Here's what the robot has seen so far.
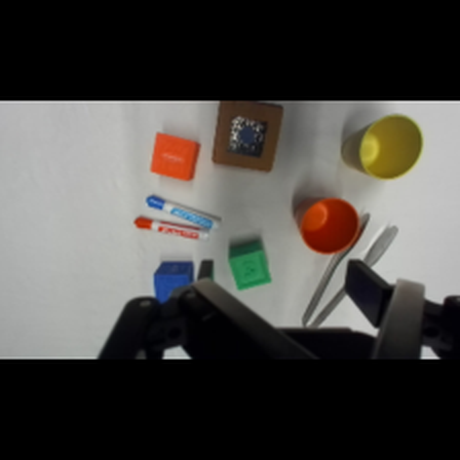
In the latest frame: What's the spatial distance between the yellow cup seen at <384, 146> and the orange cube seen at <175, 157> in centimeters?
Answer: 31.8
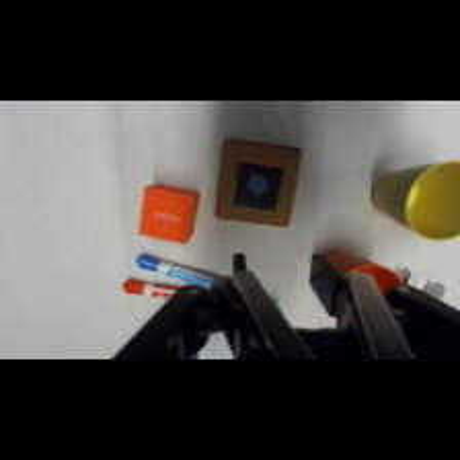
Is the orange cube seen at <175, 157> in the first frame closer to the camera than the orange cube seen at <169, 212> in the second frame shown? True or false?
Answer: False.
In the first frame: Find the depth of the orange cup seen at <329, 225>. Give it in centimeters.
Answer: 40.9
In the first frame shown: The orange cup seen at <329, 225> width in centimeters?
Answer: 9.2
